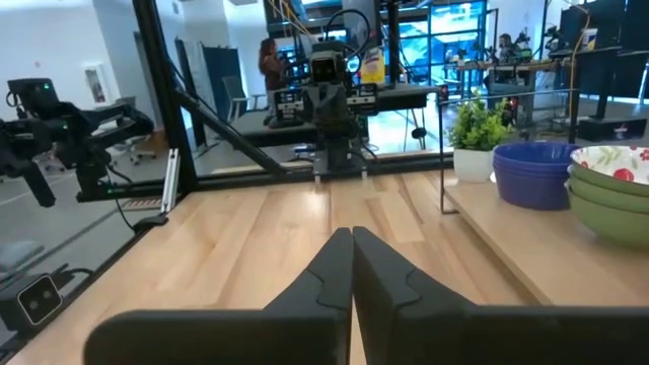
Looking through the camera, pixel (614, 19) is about 3.0 meters away.
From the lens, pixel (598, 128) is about 3.3 meters away.
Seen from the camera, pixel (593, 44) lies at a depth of 3.2 meters.
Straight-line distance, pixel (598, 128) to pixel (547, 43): 1.1 meters.
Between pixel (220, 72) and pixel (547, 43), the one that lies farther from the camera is pixel (220, 72).
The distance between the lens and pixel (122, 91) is 4.0 meters.
